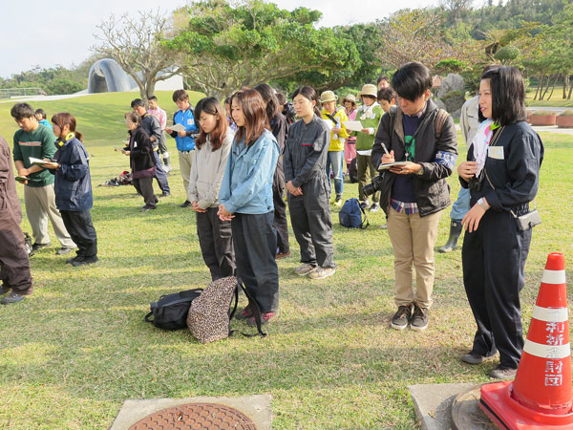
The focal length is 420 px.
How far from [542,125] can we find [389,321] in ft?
68.8

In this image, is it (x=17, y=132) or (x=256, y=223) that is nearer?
(x=256, y=223)

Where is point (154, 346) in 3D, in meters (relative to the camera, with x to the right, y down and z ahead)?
(-1.01, 1.01, 3.20)

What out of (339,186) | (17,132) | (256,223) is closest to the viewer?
(256,223)

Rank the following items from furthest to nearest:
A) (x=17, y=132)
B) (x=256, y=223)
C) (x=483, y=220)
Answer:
(x=17, y=132) > (x=256, y=223) > (x=483, y=220)

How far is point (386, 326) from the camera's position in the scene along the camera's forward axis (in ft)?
11.0

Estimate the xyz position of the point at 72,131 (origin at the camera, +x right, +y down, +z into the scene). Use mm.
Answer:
(-2495, -973, 4859)

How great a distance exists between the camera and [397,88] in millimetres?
2826

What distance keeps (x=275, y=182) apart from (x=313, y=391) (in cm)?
274

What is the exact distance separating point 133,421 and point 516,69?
2.95 meters

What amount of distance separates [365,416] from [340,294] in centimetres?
163

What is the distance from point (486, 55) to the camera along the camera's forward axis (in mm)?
29828

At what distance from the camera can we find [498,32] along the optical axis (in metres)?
30.0

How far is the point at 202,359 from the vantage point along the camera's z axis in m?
3.00

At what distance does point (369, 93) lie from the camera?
6000mm

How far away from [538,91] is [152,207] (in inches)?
2025

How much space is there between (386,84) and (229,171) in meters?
4.02

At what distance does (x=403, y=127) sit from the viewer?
3.05m

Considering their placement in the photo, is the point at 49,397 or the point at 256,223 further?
the point at 256,223

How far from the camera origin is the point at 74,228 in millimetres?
4859

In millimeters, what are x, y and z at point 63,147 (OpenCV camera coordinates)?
(-2510, -758, 4699)

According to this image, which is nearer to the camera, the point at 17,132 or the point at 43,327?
the point at 43,327

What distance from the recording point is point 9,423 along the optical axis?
2.42 meters
